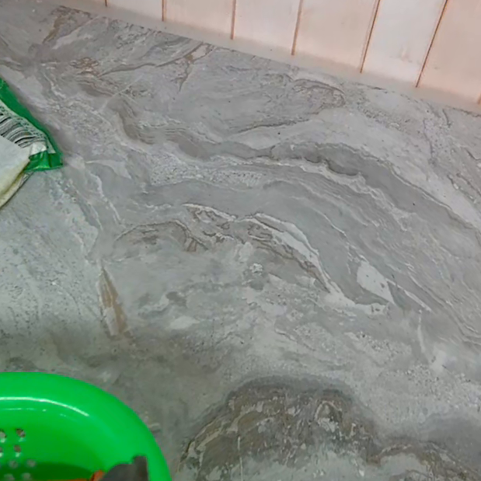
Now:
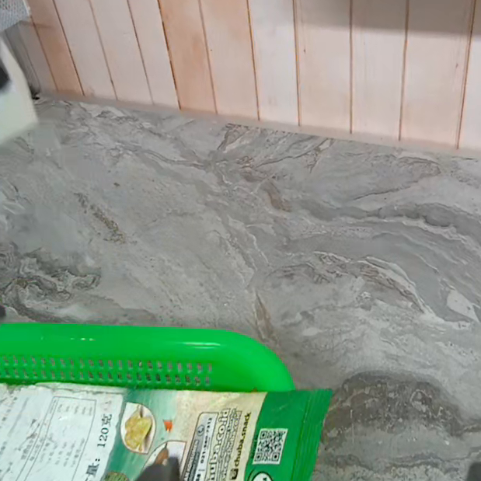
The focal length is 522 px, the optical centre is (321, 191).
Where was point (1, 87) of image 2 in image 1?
moved
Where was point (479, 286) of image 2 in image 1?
[394, 256]
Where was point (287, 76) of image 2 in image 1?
out of view
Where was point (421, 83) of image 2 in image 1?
out of view
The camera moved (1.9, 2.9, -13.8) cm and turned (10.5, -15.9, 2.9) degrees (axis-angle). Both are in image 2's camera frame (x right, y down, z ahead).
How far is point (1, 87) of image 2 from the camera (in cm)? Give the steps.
In image 1: it moved, so can't triangulate
Estimated depth ≈ 19.6 cm
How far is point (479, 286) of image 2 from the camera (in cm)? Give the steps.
In image 1: (394, 256)
Lens distortion: small, but non-square pixels can throw off triangulation
Estimated depth ≈ 50.9 cm
